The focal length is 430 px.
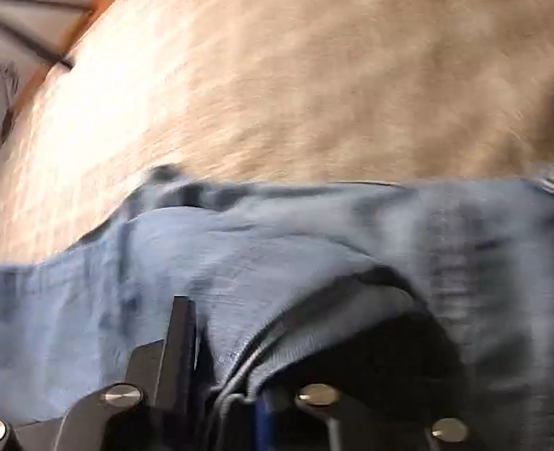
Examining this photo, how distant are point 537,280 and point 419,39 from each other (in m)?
0.096

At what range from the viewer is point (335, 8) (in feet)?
0.581

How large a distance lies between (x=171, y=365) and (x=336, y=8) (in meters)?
0.162

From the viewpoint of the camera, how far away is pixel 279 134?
18.0cm

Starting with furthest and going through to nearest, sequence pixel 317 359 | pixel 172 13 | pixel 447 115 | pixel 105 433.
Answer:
1. pixel 172 13
2. pixel 447 115
3. pixel 317 359
4. pixel 105 433

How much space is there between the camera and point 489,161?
12.1 cm

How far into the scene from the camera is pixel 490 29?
0.419ft

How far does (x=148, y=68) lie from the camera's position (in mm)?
275

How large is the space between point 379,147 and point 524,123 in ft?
0.171

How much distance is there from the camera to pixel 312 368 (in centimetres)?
9.4

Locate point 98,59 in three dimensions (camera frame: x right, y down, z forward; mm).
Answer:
(-159, -151, 351)

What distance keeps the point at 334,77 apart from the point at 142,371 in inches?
5.23

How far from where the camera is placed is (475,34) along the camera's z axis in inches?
5.17

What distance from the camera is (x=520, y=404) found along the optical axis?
9.6 centimetres

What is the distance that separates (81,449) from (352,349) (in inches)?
2.53

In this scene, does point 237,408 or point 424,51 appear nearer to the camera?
point 237,408

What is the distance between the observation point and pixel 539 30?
0.379ft

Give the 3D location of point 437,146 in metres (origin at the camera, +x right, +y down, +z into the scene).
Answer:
(0.053, -0.025, 0.134)

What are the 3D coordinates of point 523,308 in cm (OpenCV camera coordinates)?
(6.7, 2.2, 10.2)

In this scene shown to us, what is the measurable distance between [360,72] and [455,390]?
0.386 ft

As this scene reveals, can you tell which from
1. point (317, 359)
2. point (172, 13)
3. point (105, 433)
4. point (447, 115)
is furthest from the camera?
point (172, 13)

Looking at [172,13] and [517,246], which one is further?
[172,13]

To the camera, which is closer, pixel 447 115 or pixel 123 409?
pixel 123 409
